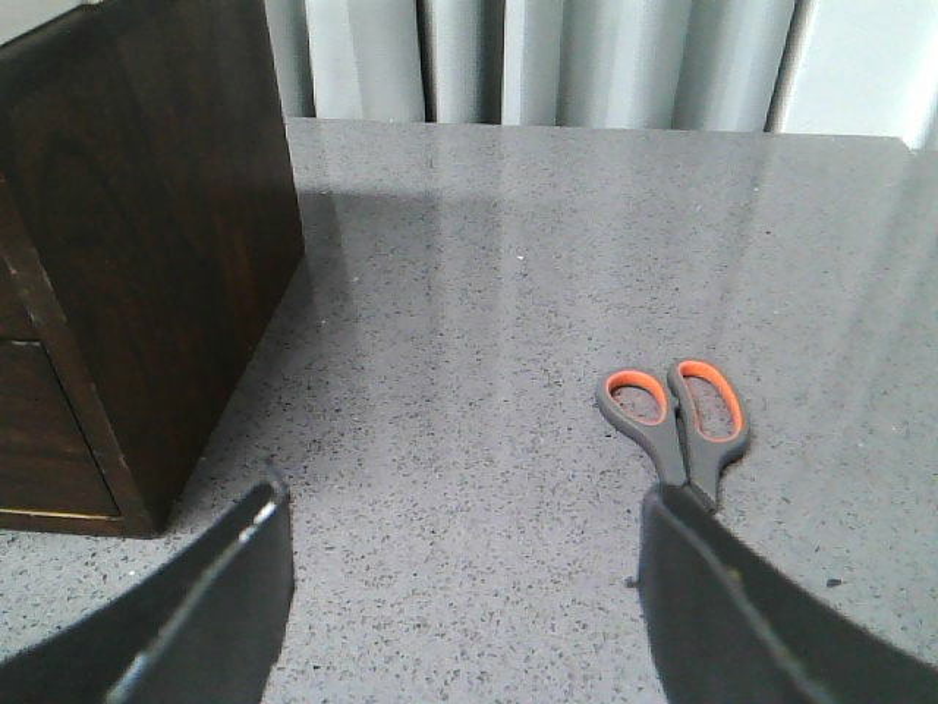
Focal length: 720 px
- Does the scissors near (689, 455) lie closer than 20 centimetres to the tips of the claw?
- No.
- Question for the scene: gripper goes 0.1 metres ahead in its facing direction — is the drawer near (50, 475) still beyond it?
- Yes.
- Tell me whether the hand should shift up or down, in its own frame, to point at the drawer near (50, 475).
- In gripper coordinates, pointing straight at the drawer near (50, 475) requires the gripper to move down.
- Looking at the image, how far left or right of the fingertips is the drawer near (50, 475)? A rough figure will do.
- It comes to 0.18 metres to the left.
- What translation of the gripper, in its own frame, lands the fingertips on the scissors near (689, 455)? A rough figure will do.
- The gripper should go 0.11 metres to the right, 0.11 metres down and 0.21 metres forward.
